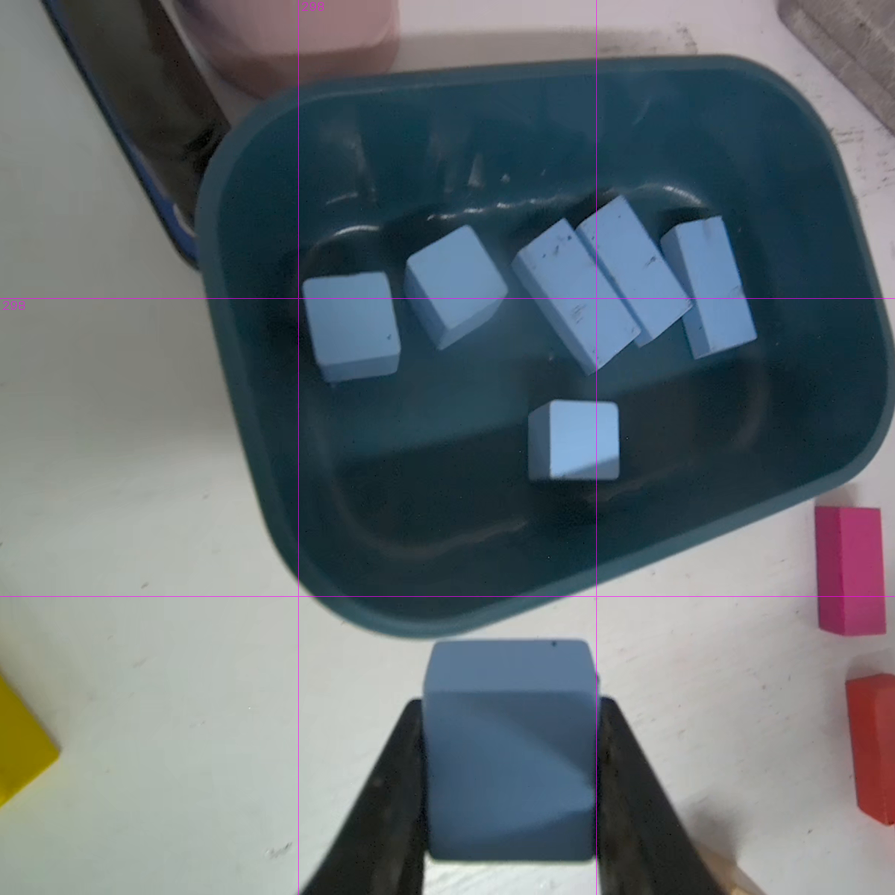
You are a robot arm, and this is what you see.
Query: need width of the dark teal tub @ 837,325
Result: Something like 16.6 centimeters.
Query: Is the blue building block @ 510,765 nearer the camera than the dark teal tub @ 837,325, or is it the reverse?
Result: I'd say the blue building block.
